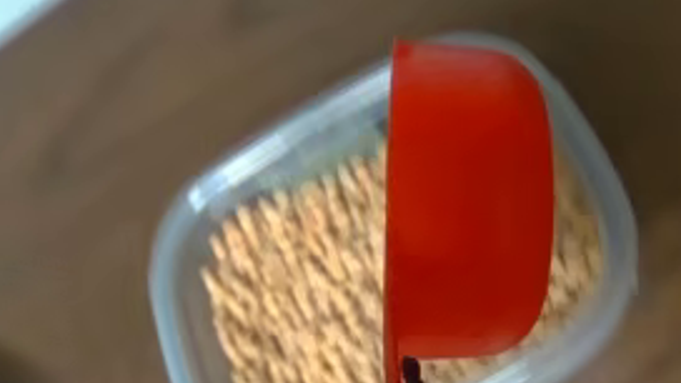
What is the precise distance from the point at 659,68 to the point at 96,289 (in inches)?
10.90

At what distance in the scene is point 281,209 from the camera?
305 mm

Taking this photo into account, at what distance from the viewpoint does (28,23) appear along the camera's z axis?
0.488 m

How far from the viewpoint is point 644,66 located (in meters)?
0.317

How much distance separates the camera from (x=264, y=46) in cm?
40.6

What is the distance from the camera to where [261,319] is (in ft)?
0.973

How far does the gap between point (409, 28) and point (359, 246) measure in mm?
127

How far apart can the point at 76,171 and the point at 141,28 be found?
0.084 metres

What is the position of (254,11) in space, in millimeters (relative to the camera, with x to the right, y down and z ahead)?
(-43, -90, 416)

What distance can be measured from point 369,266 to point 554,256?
6.7cm

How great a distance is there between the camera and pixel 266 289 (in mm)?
299

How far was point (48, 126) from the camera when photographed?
1.486 ft

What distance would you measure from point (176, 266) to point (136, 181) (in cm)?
12.8

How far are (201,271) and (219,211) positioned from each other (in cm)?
2.3

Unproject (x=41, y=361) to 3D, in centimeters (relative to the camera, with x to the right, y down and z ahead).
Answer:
(-14.6, 8.3, 40.3)

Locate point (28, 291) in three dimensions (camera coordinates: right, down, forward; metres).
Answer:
(-0.158, 0.051, 0.421)

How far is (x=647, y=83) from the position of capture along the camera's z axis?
31.5 cm

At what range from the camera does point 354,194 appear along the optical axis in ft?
0.980
